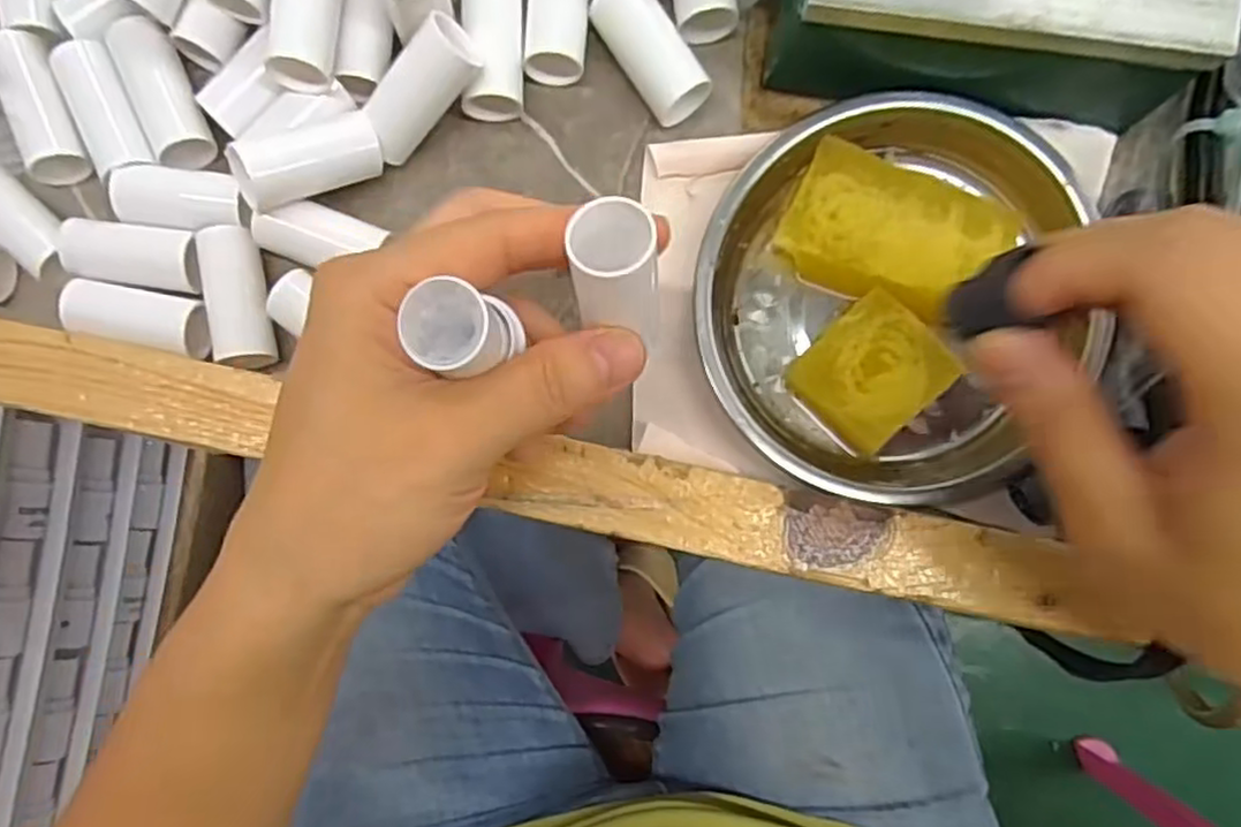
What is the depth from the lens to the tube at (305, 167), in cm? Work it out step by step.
Opposite edges: (236, 181), (378, 138)
True span across the line of sight ≈ 4.9 cm
Span in the image = sqrt((378 - 236)^2 + (181 - 138)^2) = 148 px
Focal length ≈ 770 px
Distance = focal length * true span / span in the image = 770 * 4.9 / 148 = 25.5 cm
